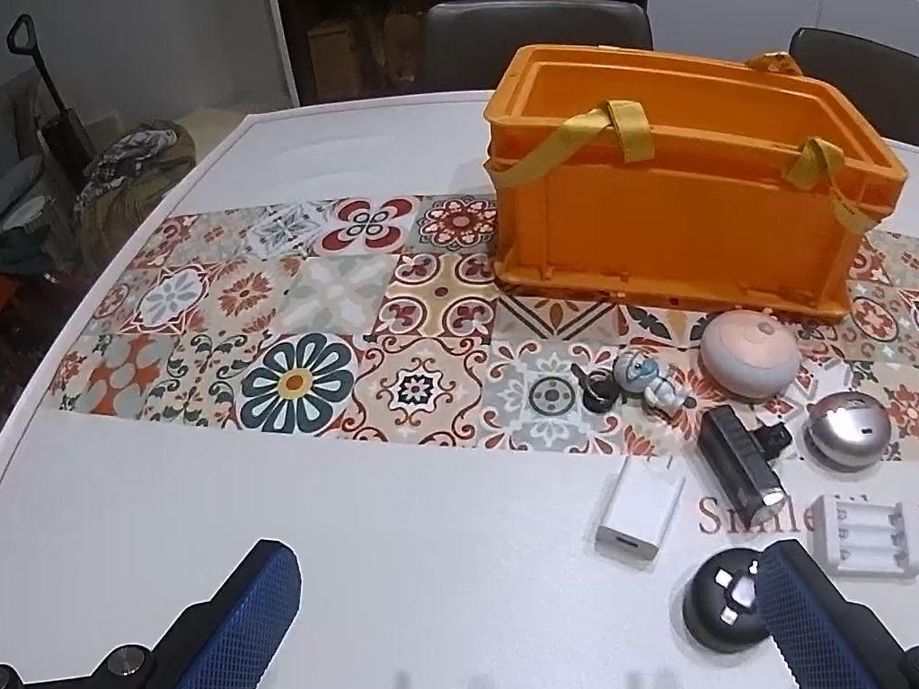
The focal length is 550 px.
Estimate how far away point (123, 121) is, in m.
1.457
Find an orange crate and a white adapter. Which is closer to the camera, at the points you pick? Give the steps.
Orange crate: pixel (705, 225), depth: about 36.2 cm
White adapter: pixel (640, 509), depth: about 28.9 cm
Depths: 28.9 < 36.2
Closer: white adapter
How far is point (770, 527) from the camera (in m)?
0.301
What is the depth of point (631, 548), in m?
0.297
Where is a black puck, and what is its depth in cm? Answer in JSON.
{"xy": [720, 615], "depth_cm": 24.6}
